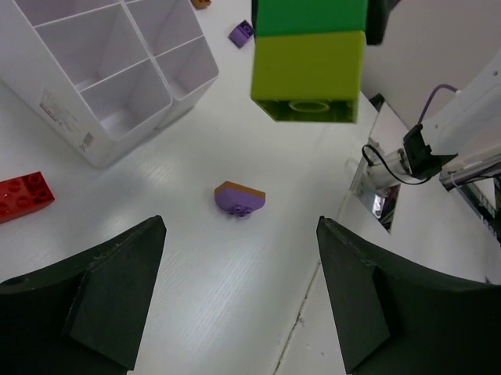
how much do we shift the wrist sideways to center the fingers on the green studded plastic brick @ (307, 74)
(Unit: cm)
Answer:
2.2 cm right
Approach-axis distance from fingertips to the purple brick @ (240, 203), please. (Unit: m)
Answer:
0.161 m
